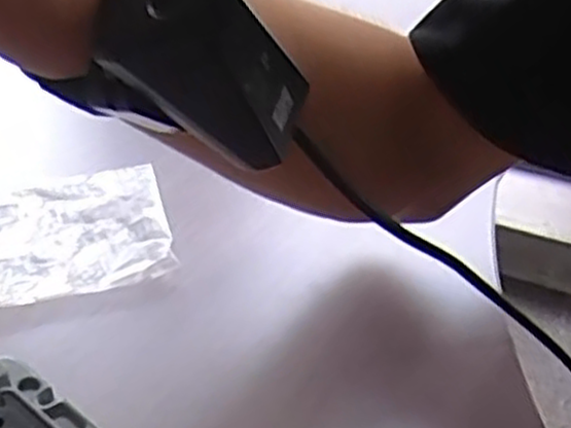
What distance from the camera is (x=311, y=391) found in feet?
1.076

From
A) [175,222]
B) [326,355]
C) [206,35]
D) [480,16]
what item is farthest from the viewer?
[175,222]

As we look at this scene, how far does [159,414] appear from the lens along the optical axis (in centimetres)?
31.1

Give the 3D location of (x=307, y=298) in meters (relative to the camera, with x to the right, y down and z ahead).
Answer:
(0.010, 0.040, 0.371)

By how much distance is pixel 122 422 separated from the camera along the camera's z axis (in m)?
0.307

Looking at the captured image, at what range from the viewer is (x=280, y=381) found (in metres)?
0.332

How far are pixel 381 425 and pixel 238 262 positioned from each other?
11.4 centimetres

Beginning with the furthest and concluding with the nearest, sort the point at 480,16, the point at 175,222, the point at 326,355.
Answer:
the point at 175,222
the point at 326,355
the point at 480,16

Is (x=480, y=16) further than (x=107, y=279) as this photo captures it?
No

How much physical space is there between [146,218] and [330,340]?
0.401ft

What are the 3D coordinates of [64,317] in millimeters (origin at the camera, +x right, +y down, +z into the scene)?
(-100, 47, 355)

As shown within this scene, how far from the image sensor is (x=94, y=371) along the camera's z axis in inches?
13.10

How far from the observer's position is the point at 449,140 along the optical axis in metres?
0.329

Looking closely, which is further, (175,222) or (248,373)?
(175,222)

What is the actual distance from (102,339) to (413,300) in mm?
144

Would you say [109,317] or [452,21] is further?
[109,317]

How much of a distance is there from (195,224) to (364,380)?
131 mm

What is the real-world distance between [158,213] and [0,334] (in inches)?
4.12

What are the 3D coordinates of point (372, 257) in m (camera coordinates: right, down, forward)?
(0.044, 0.022, 0.397)

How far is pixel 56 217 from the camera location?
413mm

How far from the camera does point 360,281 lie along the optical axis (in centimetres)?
38.2

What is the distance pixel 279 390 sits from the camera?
328 millimetres

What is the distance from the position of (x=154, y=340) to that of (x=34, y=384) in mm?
85
